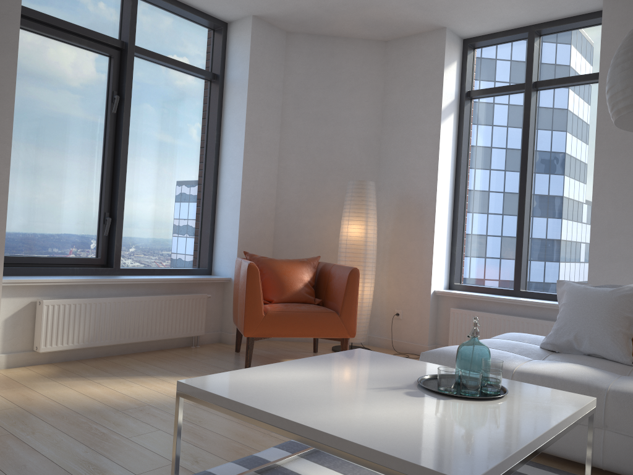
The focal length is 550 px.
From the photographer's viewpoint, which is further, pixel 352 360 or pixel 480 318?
pixel 480 318

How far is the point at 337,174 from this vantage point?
5.37 metres

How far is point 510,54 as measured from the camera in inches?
200

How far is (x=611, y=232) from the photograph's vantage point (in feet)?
13.2

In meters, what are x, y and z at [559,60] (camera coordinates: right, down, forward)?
(2.12, -1.54, 4.79)

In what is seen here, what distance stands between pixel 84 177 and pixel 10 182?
1.80 ft

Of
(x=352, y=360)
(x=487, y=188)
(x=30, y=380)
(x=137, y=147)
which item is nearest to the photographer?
(x=352, y=360)

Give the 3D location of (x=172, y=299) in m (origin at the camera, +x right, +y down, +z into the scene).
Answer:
(-1.19, 0.51, 4.50)

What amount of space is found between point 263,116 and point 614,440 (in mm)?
3882

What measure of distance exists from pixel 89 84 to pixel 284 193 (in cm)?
194

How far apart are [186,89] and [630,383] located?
418cm

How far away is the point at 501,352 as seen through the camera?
2927 mm

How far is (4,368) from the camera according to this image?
11.9ft

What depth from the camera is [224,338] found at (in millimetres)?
4996

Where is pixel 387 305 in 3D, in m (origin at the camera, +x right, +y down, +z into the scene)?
(0.68, 0.65, 5.26)

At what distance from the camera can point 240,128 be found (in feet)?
16.5

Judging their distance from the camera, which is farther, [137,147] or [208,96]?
[208,96]

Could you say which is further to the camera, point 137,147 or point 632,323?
point 137,147

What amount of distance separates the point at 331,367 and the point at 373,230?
2.72 m

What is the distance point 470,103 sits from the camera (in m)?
5.30

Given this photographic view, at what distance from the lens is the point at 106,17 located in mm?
4426

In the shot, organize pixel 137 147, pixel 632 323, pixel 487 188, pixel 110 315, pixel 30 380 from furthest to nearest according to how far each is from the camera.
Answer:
pixel 487 188
pixel 137 147
pixel 110 315
pixel 30 380
pixel 632 323

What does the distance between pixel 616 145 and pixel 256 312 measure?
9.55 feet
